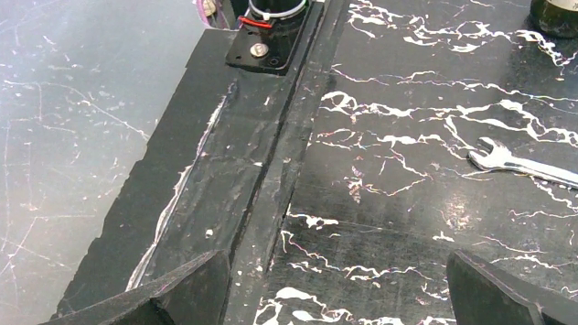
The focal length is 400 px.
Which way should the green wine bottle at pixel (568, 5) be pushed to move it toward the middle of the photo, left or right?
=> left
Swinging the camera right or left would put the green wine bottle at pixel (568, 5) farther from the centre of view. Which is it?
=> left
